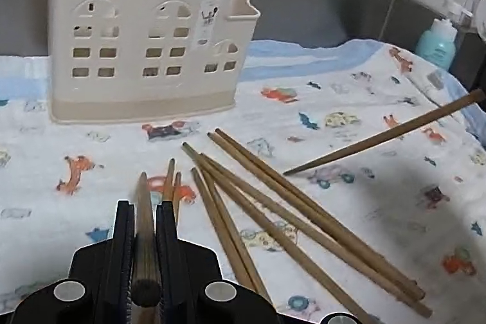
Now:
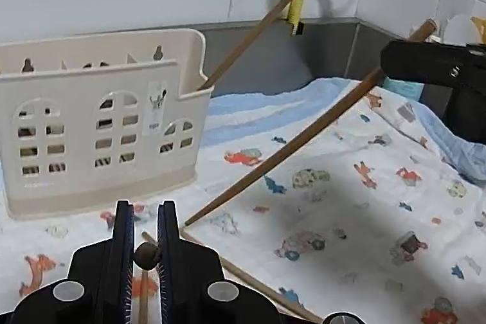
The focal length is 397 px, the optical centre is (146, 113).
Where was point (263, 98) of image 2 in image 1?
[300, 49]
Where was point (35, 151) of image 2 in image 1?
[87, 52]
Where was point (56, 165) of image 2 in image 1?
[105, 69]
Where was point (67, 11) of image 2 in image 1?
out of view
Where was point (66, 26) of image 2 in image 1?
out of view
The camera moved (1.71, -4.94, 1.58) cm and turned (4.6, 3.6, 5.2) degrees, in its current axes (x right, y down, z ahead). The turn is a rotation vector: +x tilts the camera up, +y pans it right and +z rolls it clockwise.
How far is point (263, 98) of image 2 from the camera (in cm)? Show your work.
In image 1: (300, 49)
Lens distortion: too large to triangulate
Estimated depth ≈ 57.7 cm
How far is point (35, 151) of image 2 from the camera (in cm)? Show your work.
In image 1: (87, 52)
Lens distortion: small
Without the rotation = (87, 52) rotated by (-4.6, -3.6, -5.2) degrees = (58, 90)
Shift in y = 90 - 151 = -61 px
Pixels from centre = 90 - 113 = -23 px
Depth = (focal length * move down - pixels from centre * move ahead) / shift = (397 * (-4.94) - (-23) * 1.58) / (-61) = (-1961.18 - (-36.34)) / (-61) = -1924.84 / (-61) = 31.6 cm
